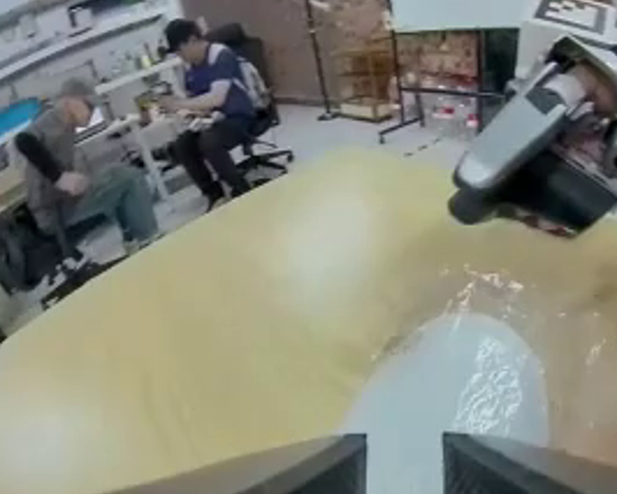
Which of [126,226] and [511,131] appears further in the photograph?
[126,226]

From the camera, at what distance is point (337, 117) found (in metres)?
3.911

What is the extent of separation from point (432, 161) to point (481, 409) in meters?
2.416

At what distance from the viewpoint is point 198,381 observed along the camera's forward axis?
25.9 centimetres

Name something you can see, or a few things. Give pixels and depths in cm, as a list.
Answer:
- bench (191, 358): 28.2 cm
- white shoe (476, 381): 18.2 cm

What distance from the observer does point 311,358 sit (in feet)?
0.803

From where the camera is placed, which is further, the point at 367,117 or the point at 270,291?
the point at 367,117

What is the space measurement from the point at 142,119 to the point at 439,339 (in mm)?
3267

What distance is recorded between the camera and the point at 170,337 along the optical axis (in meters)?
0.312

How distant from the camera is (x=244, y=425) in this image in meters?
0.215

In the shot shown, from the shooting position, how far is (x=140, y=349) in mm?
312

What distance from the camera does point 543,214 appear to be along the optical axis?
7.80 inches

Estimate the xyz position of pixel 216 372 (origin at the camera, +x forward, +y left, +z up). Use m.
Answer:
(0.262, 0.072, -0.093)

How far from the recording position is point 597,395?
0.479ft

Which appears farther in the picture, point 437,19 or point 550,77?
point 437,19

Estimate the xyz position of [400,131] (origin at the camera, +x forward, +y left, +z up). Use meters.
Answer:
(3.028, -0.794, 1.066)

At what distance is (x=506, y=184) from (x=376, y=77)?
136.45 inches

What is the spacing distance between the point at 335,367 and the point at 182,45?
7.700ft
